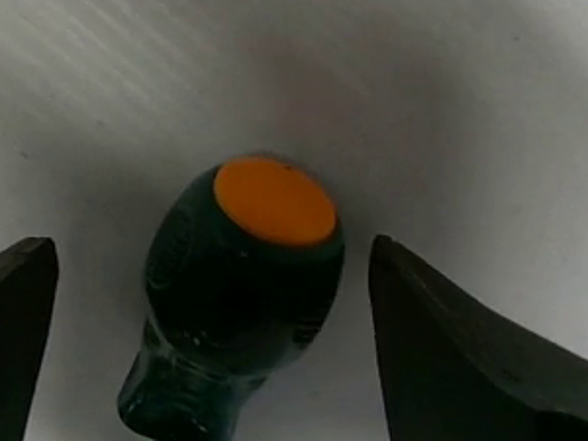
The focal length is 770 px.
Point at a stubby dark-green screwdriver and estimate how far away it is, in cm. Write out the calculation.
Location: (234, 283)
Edge pixels: (147, 299), (282, 367)
Size in the image = √((282 − 147)² + (367 − 299)²) = 151 px
True size ≈ 2.6 cm
Depth = focal length × true size ÷ size in the image = 770 × 2.6 ÷ 151 = 13.3 cm
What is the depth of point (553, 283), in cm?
15.0
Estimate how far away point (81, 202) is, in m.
0.160
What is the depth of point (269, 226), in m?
0.125
